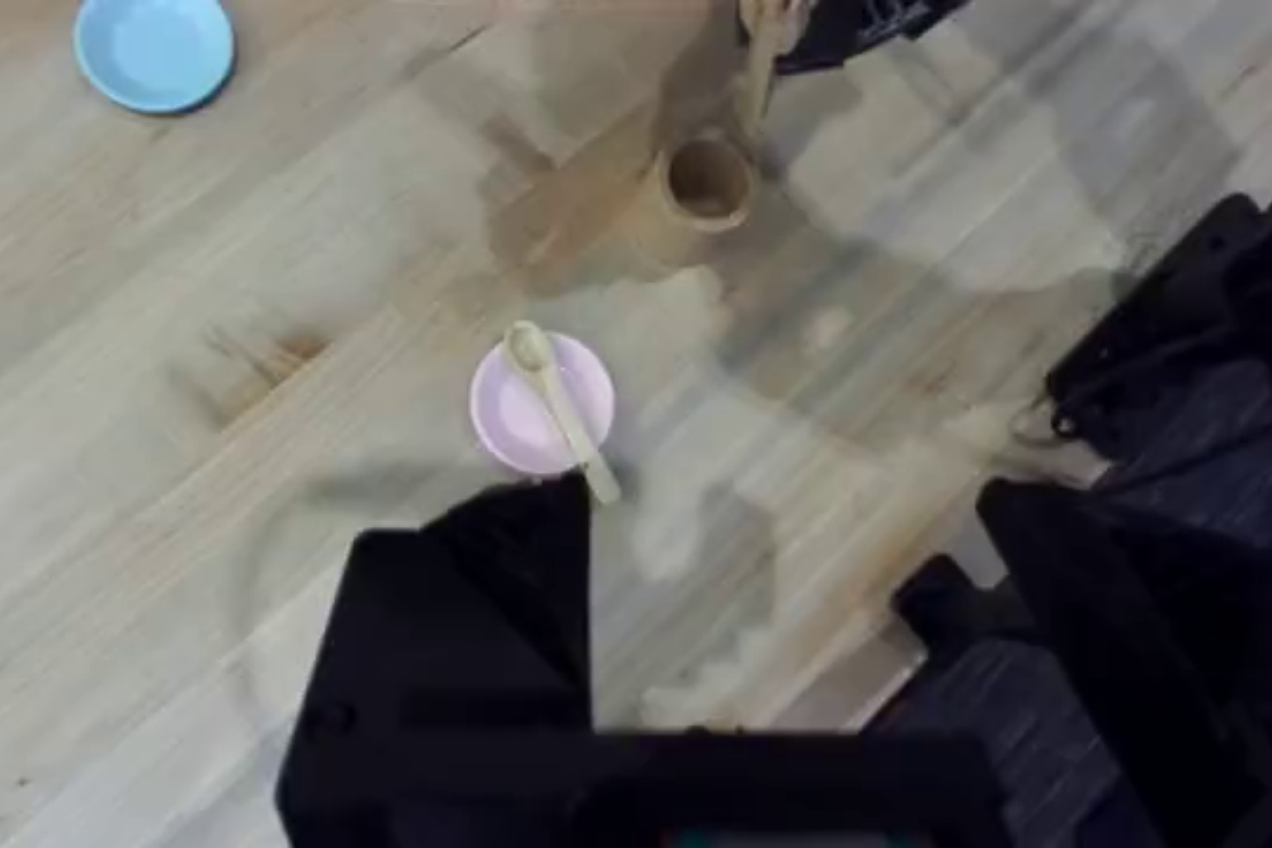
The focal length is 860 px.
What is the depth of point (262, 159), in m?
0.47
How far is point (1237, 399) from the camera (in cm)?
141.6
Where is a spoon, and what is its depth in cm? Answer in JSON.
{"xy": [528, 345], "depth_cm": 46.6}
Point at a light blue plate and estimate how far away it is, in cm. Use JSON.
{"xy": [156, 45], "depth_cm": 46.3}
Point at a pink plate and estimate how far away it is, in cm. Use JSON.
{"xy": [521, 439], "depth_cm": 47.1}
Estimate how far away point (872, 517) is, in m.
0.51
